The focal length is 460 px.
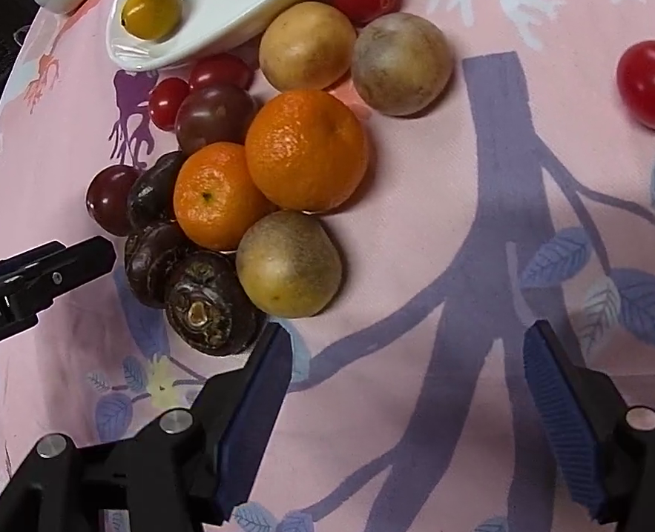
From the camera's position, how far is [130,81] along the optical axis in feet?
0.940

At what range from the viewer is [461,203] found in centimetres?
15.6

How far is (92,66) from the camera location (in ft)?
1.143

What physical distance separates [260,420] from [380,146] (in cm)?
12.1

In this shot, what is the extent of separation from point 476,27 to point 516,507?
185 millimetres

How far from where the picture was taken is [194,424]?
0.081 m

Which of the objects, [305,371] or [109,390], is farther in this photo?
[109,390]

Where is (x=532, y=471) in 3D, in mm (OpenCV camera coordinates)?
(63, 69, 127)

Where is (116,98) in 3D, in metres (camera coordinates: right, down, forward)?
(-0.166, -0.119, 0.304)

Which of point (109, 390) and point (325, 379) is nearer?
point (325, 379)

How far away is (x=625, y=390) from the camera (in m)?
0.116

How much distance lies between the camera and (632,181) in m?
0.124

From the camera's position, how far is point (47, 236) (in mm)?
324

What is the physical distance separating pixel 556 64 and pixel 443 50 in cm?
4.4

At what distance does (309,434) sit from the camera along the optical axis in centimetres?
17.2

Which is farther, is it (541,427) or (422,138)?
(422,138)

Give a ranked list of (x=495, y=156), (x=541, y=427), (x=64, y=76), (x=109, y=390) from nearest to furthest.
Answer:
(x=541, y=427)
(x=495, y=156)
(x=109, y=390)
(x=64, y=76)

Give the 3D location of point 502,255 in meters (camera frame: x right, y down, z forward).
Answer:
(0.059, -0.003, 0.146)

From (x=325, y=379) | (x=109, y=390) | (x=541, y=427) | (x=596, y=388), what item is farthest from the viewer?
(x=109, y=390)

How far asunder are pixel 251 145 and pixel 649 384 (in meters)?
0.160

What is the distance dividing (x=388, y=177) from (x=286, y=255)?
0.050 meters

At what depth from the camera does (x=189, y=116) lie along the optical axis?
197mm

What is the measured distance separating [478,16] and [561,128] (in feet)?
0.211
